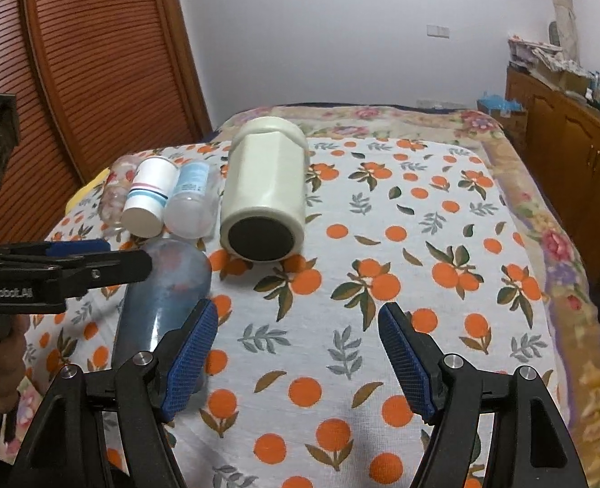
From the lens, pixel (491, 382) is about 0.07 metres away.
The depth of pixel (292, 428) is 0.15 metres.
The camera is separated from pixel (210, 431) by 0.15 metres.
